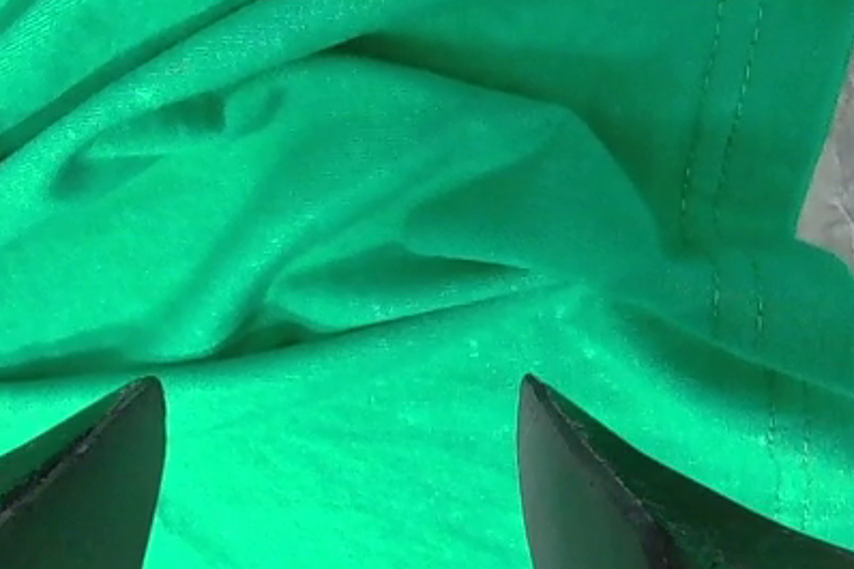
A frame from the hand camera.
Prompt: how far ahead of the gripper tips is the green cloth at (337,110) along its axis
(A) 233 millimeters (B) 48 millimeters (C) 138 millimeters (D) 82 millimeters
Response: B

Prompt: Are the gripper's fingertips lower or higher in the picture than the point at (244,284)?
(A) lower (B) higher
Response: A

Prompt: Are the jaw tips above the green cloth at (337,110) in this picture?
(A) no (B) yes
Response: A

